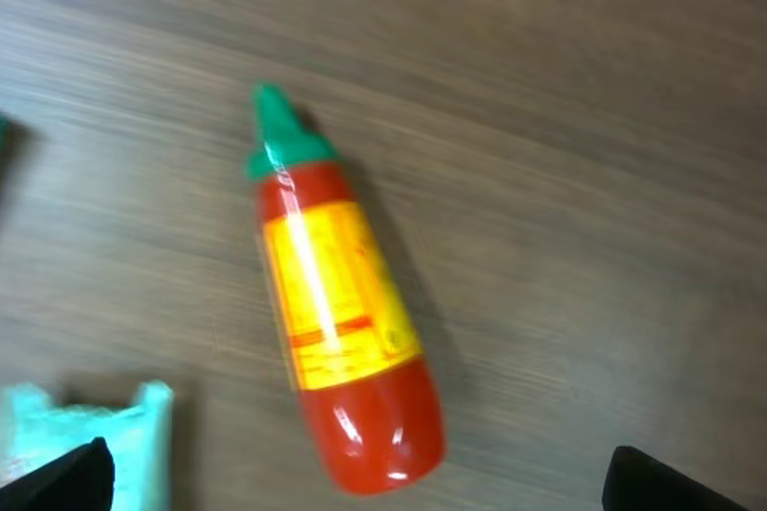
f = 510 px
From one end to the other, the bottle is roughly 195 mm.
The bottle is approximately 53 mm in width.
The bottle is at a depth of 219 mm.
